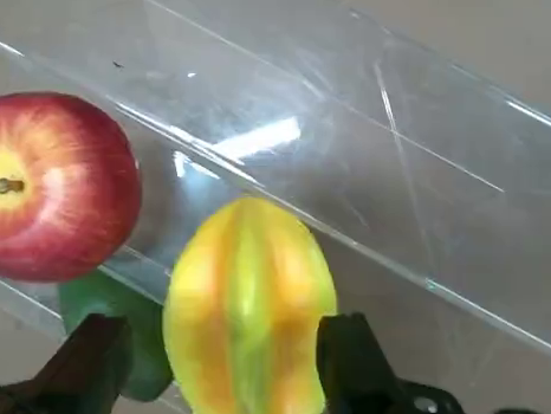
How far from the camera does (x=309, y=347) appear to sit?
0.183 meters

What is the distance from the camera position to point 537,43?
1.012 feet

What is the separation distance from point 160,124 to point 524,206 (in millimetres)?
258

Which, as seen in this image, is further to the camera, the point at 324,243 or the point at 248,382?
the point at 324,243

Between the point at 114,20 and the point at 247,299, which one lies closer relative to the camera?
the point at 247,299

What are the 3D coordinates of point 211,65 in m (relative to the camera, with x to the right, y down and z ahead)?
(-0.045, -0.099, 0.314)

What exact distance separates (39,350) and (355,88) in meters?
0.297

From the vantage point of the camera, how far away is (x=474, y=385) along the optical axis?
1.086ft

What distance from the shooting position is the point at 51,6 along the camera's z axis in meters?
0.311

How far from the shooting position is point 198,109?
1.039ft

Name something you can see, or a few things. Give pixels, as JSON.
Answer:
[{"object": "clear display platform", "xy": [265, 141]}]

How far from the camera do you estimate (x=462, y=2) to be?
0.307 m

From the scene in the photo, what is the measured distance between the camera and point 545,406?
1.087 feet

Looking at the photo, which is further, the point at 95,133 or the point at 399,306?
the point at 399,306

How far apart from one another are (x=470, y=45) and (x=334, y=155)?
118 mm

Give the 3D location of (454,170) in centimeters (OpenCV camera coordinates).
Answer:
(12.3, -2.5, 31.7)

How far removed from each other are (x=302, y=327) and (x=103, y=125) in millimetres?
112

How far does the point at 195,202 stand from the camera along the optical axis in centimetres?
32.2
